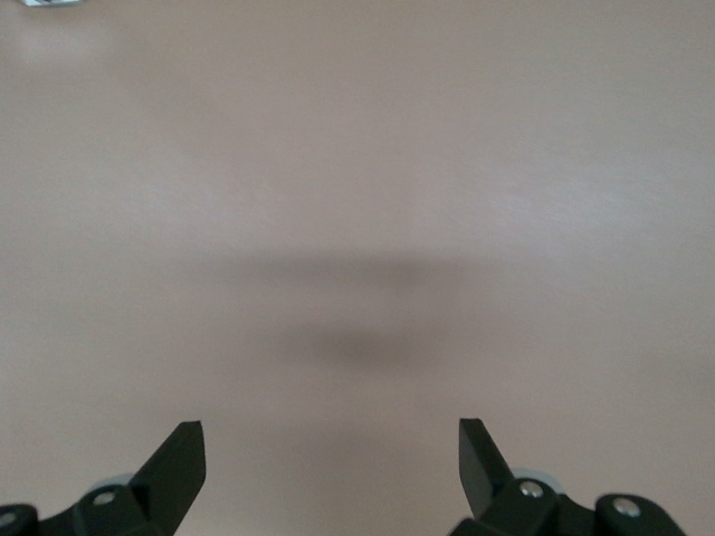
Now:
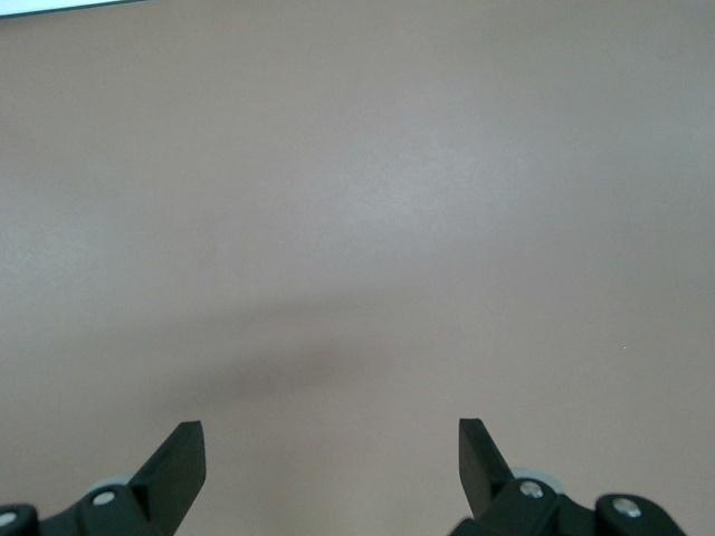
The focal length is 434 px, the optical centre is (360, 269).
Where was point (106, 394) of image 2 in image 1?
[227, 440]
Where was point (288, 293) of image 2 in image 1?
[493, 378]
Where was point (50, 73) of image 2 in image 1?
[242, 26]
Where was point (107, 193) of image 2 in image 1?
[278, 190]
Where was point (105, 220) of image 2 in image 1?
[268, 224]
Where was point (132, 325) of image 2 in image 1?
[273, 364]
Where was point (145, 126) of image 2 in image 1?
[343, 108]
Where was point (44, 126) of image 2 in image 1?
[221, 93]
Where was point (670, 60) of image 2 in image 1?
out of view
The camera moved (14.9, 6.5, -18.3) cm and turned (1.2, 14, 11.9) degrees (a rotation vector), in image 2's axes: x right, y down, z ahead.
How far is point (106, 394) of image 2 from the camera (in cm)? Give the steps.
In image 1: (227, 440)
Lens distortion: small
With the camera's turn undone = (227, 440) rotated by (-1.2, -14, -11.9) degrees = (144, 507)
Parallax in y = 507 − 394 = 113 px
Pixels from centre = 507 − 269 = 238 px
Depth = (focal length × move down − pixels from centre × move ahead) ÷ parallax = (434 × 6.5 − 238 × (-18.3)) ÷ 113 = (2821 − (-4355.4)) ÷ 113 = 7176.4 ÷ 113 = 63.5 cm
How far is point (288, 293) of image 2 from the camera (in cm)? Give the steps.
In image 1: (493, 378)
Lens distortion: small
With the camera's turn undone = (493, 378) rotated by (-1.2, -14, -11.9) degrees = (403, 364)
Parallax in x = 403 − 288 = 115 px
Pixels from centre = 403 − 360 = 43 px
Depth = (focal length × move right − pixels from centre × move ahead) ÷ parallax = (434 × 14.9 − 43 × (-18.3)) ÷ 115 = (6466.6 − (-786.9)) ÷ 115 = 7253.5 ÷ 115 = 63.1 cm
